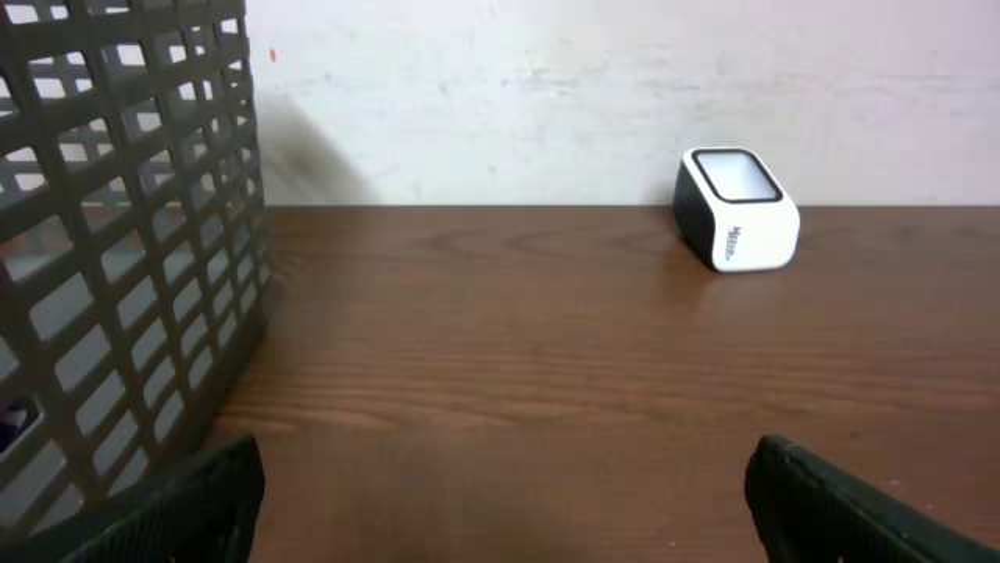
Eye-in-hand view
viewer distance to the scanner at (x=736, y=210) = 468 millimeters
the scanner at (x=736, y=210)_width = 119 millimeters
